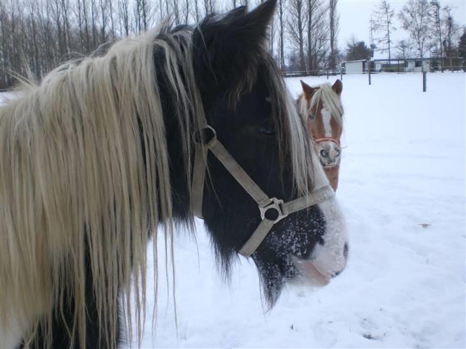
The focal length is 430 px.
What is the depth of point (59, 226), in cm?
82.3
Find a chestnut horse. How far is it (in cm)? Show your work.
Pixel: (324, 124)
Opposite edges: (317, 85), (335, 190)
Size in the image = √((335 − 317)² + (190 − 85)²) = 107 px
Physical size ≈ 67.2 cm
Distance from the camera = focal length × physical size / size in the image = 430 × 67.2 / 107 = 270.1 cm
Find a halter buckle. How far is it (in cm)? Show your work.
Pixel: (274, 207)
Opposite edges: (259, 210), (281, 209)
Size in the image = √((281 − 259)² + (210 − 209)²) = 22 px
Physical size ≈ 4.9 cm
Distance from the camera = focal length × physical size / size in the image = 430 × 4.9 / 22 = 95.8 cm
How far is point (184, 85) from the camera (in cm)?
90.5
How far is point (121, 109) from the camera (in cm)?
85.4
